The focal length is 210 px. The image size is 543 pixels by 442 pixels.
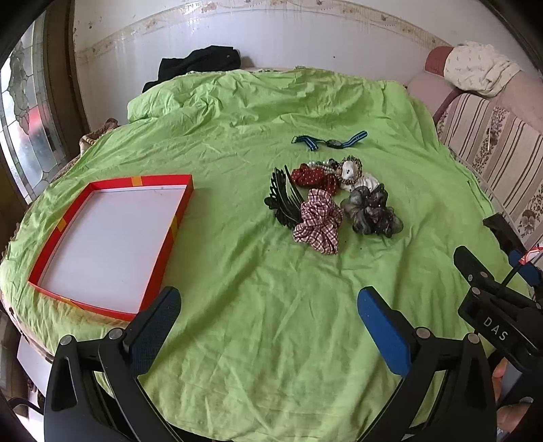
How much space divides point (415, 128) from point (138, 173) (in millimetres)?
793

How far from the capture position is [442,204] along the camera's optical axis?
1.142ft

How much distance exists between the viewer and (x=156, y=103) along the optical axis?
1.863 ft

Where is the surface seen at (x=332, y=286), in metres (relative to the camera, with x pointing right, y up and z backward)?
(0.073, -0.069, -0.232)

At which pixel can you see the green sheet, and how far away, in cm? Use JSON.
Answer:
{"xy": [257, 306], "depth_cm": 21.3}

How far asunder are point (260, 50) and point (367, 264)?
920mm

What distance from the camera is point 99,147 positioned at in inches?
19.23

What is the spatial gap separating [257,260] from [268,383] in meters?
0.148

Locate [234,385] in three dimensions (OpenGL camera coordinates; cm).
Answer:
(-3.4, -15.0, -15.5)

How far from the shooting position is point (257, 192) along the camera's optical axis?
0.357 m

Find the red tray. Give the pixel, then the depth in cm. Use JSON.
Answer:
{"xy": [183, 207], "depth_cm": 30.9}

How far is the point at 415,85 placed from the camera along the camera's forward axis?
0.611 meters

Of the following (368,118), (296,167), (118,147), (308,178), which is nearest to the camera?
(308,178)

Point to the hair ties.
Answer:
(320, 219)

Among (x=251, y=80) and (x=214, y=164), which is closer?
(x=214, y=164)

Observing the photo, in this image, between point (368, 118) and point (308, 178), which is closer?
point (308, 178)

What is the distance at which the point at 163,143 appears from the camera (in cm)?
49.8

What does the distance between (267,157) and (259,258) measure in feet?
0.864

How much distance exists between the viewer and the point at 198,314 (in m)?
0.197

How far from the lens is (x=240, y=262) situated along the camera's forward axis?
0.837 ft
